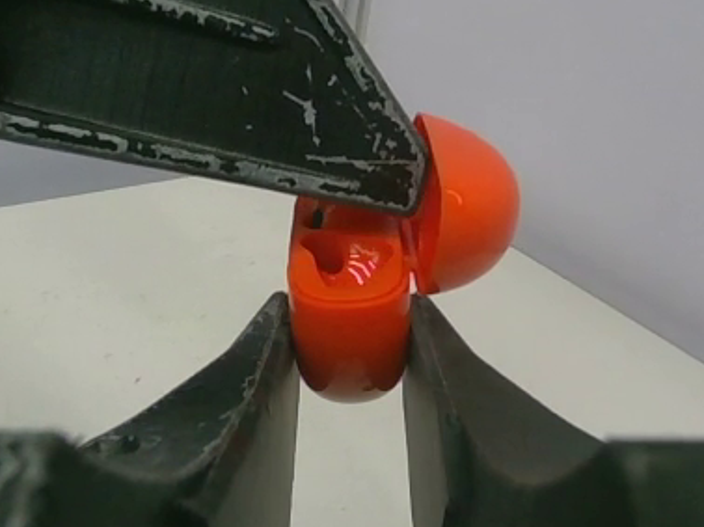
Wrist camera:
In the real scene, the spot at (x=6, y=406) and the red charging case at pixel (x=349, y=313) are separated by 43 centimeters, point to point.
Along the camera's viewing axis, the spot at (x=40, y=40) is 11 centimeters out.
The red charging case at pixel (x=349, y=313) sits 11 centimeters from the camera.
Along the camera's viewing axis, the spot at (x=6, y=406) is 47 centimeters out.
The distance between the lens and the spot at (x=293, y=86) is 11 centimeters.
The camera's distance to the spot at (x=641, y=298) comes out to 70 centimeters.
